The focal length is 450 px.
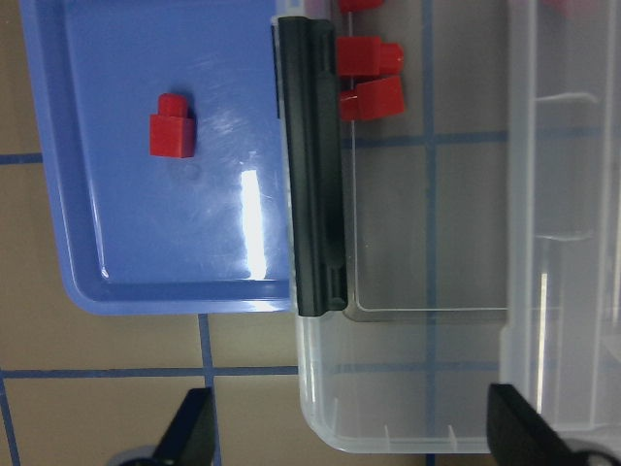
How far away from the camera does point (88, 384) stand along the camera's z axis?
499 millimetres

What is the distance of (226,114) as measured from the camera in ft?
1.412

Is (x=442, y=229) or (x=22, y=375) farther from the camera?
(x=22, y=375)

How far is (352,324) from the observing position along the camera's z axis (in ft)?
1.524

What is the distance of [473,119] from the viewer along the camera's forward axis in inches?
16.49

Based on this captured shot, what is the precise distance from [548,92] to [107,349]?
20.22 inches

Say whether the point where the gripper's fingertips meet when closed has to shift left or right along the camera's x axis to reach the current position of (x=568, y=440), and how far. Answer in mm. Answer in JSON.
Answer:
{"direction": "right", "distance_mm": 180}

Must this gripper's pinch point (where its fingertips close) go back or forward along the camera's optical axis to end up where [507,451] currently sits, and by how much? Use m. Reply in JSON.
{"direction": "back", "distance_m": 0.030}

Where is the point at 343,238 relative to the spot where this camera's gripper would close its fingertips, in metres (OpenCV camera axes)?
(0.006, -0.055, 0.121)

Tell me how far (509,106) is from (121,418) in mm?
521

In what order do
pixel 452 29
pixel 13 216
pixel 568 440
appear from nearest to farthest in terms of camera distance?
pixel 568 440, pixel 452 29, pixel 13 216

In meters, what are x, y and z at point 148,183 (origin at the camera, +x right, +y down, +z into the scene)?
(-0.163, -0.052, 0.447)

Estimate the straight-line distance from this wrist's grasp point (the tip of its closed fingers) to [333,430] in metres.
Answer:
0.171

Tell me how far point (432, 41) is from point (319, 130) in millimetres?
211

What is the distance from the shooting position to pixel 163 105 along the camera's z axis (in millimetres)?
409

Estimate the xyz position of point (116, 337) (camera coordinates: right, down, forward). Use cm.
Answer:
(-21.2, 11.1, 48.5)

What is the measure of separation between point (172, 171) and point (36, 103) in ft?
0.429

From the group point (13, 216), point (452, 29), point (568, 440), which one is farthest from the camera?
point (13, 216)

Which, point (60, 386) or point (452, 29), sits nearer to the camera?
point (452, 29)

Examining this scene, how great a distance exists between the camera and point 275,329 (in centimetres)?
47.6

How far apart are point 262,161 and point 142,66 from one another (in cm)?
14.3

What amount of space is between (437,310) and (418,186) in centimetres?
12.8

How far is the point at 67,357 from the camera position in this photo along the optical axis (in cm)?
49.4

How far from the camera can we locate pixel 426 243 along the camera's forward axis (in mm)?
445

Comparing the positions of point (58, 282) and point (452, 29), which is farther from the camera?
point (58, 282)

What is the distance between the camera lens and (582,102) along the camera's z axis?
0.412 metres

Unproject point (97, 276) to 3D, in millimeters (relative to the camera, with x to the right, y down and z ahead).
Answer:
(-222, 42, 463)
